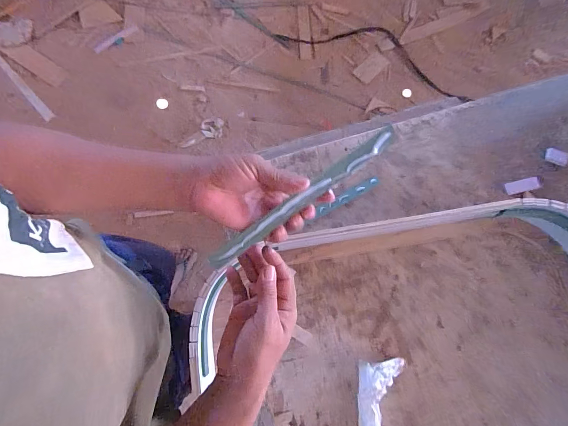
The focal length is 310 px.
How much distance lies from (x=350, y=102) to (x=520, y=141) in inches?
40.09

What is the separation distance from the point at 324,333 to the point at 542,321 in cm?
39.2

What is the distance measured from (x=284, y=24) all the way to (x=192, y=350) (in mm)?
1626

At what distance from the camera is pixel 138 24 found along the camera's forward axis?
155.7cm

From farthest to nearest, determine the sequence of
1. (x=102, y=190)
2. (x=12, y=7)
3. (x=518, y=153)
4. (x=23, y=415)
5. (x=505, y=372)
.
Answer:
(x=12, y=7) > (x=518, y=153) > (x=505, y=372) > (x=102, y=190) > (x=23, y=415)

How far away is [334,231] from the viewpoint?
0.496 meters

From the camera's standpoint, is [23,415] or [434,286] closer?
[23,415]

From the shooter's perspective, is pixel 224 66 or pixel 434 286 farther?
pixel 224 66

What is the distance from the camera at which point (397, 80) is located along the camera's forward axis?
4.913 feet

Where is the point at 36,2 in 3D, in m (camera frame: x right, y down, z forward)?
(-1.231, -1.046, 1.542)

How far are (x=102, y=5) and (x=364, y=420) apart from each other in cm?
202.4

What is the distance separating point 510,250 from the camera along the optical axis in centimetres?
57.8

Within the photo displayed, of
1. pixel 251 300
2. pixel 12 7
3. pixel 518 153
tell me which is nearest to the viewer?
pixel 251 300

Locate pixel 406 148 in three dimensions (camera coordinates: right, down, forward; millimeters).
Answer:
(248, -131, 628)

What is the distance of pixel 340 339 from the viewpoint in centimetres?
54.8

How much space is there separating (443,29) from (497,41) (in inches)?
10.53

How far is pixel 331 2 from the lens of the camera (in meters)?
1.578

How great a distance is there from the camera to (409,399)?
20.71 inches

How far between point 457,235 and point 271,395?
0.444m

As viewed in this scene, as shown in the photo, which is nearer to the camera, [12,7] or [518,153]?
[518,153]

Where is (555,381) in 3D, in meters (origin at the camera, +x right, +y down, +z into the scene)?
(0.469, 0.292, 0.536)

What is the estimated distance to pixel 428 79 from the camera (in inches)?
59.11

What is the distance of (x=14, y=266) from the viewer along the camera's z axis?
0.237 meters
